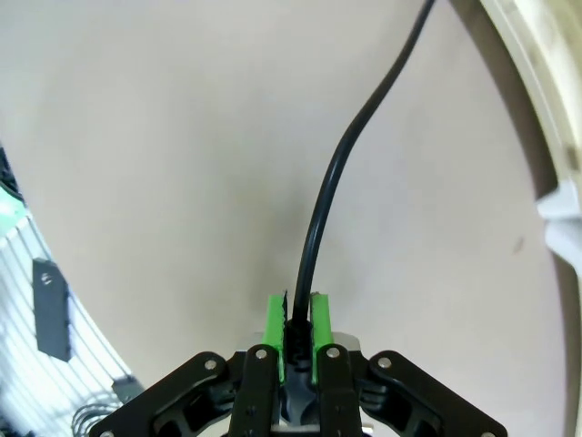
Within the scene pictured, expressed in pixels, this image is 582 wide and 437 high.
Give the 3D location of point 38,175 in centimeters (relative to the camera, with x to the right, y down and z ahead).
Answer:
(-20.8, -4.2, 21.3)

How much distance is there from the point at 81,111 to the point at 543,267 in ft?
1.433

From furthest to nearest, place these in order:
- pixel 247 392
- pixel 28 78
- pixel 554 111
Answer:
pixel 28 78 → pixel 554 111 → pixel 247 392

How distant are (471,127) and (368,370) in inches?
8.67

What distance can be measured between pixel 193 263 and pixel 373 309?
0.143 m

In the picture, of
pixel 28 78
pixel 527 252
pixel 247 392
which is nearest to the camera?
pixel 247 392

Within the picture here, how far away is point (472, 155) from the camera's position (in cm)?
23.5

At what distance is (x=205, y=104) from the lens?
0.216 metres

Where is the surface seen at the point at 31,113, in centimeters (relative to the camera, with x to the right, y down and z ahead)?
(-22.0, -9.5, 20.4)

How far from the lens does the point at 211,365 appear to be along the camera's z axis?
0.317 ft

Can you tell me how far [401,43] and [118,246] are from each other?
26.7 cm

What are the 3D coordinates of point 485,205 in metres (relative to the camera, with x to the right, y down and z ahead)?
(0.162, -0.018, 0.243)

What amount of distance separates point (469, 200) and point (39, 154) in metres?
0.356

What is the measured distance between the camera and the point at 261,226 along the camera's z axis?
233 mm

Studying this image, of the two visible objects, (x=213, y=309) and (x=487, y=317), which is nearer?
(x=213, y=309)

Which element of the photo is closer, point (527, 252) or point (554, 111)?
point (554, 111)

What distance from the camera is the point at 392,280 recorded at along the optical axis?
248mm

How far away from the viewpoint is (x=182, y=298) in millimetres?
238

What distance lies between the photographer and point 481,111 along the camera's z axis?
22.9cm

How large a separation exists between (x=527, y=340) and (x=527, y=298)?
54 millimetres

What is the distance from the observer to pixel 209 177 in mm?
225

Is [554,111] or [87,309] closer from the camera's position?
[554,111]

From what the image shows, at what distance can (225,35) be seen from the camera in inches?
8.22
